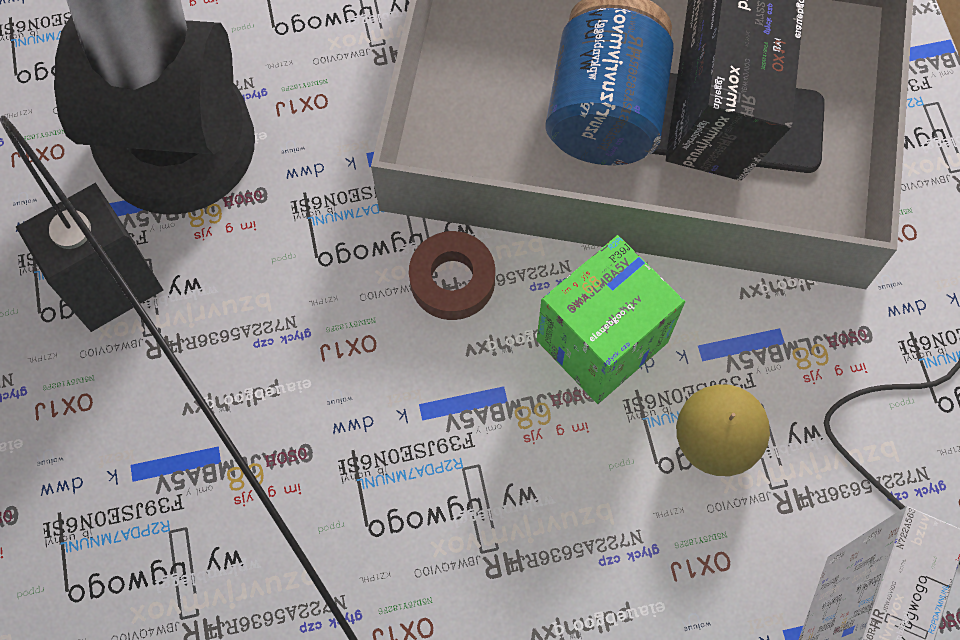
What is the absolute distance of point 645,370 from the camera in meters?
0.913

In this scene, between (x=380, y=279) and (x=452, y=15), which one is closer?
(x=380, y=279)

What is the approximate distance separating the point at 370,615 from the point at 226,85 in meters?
0.402

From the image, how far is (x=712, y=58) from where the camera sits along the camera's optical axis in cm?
89.0

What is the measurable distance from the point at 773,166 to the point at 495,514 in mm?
351

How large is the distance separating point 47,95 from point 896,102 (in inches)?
26.36

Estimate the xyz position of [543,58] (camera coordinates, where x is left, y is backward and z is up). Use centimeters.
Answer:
(-5.2, -100.5, 21.5)

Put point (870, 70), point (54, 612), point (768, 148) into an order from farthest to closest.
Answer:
point (870, 70)
point (768, 148)
point (54, 612)

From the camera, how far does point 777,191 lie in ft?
3.155

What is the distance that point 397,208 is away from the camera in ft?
3.116

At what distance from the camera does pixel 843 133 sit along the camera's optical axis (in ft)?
3.213

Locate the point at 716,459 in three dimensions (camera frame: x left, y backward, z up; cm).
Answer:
(-16.2, -84.1, -9.6)

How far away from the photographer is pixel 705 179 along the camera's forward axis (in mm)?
965

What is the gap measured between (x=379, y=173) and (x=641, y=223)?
196 mm

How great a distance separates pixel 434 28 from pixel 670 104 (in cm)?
20.5

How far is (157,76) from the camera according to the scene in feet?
2.768

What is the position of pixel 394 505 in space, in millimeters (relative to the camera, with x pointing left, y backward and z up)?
(61, -878, -133)

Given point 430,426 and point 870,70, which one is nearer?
point 430,426

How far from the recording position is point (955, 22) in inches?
64.93

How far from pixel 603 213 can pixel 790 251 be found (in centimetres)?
14.0

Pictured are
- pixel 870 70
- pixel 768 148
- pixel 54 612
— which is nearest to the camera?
pixel 54 612

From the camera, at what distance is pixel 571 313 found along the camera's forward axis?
836mm

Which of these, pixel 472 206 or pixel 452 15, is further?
pixel 452 15
